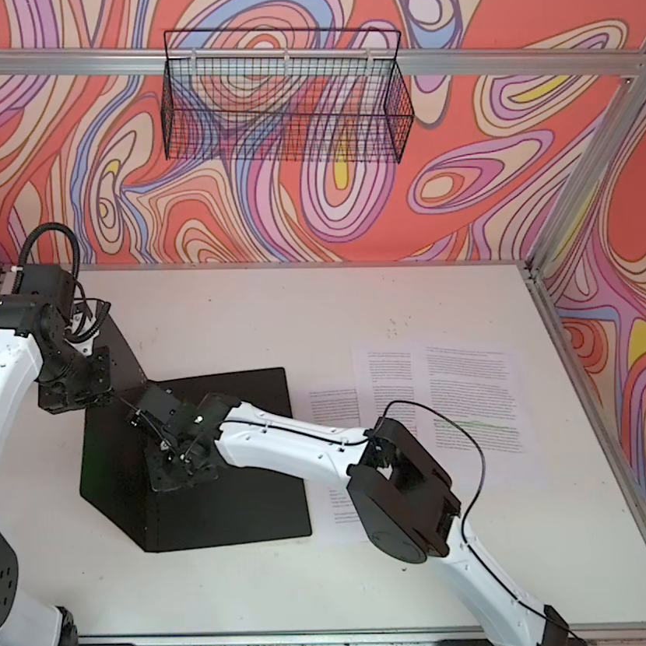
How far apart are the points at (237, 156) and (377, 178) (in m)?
0.283
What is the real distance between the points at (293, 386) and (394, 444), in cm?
46.4
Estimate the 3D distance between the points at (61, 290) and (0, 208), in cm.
58.3
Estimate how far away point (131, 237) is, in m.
1.226
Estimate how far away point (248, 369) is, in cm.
104.0
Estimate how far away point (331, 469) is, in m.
0.574
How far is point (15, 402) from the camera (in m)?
0.535
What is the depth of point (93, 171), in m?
1.104
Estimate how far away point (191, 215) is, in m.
1.189
